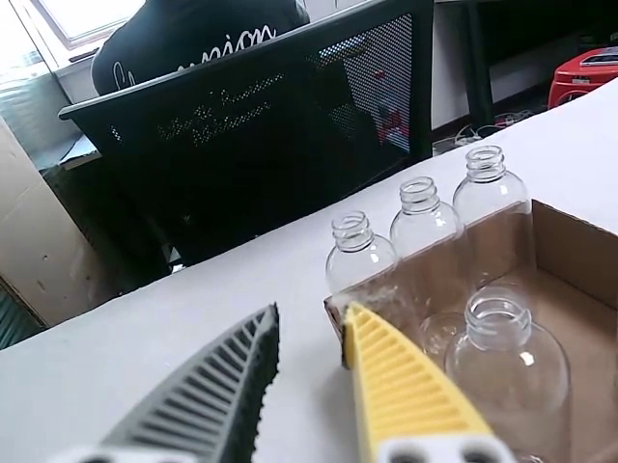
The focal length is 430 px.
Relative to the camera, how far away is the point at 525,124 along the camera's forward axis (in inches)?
19.84

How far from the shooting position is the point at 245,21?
75.1 centimetres

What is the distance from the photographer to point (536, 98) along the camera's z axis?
2.301 meters

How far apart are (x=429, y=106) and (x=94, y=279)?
42.81 inches

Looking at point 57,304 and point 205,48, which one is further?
point 57,304

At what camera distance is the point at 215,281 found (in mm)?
440

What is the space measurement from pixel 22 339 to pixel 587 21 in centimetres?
253.4

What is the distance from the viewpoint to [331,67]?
525 mm

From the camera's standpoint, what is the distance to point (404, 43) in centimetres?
55.6

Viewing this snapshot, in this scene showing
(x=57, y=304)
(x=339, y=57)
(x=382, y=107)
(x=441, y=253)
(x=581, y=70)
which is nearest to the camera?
(x=441, y=253)

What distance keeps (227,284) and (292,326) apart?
0.111 m

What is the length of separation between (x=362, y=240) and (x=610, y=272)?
15.0 centimetres

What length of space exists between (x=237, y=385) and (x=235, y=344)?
0.044ft

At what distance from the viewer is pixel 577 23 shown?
204.1 cm

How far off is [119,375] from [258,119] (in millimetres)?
328

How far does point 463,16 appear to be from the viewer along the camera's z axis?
6.400ft

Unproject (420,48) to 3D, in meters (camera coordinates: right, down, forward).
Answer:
(0.145, -0.239, 0.570)

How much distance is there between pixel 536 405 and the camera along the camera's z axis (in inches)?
5.83

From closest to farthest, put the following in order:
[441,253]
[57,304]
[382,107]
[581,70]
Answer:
[441,253] → [382,107] → [57,304] → [581,70]

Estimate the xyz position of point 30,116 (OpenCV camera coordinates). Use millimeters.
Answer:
(-902, -373, 1409)

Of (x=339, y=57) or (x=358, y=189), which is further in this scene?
(x=358, y=189)

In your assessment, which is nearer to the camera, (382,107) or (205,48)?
(382,107)

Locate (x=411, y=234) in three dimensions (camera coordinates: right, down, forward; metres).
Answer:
(0.056, 0.002, 0.237)
